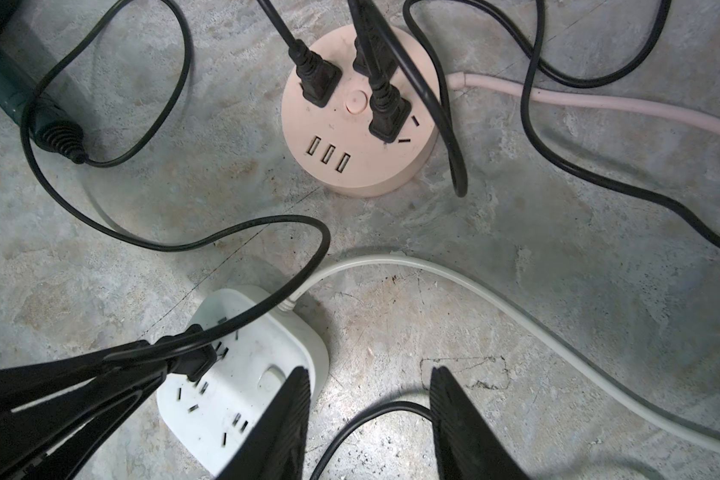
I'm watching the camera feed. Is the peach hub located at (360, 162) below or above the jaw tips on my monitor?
above
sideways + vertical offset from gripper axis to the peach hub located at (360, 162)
left: 0.4 centimetres, up: 3.6 centimetres
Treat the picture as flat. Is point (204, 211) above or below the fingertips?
above
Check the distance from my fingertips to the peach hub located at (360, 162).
12.5 centimetres
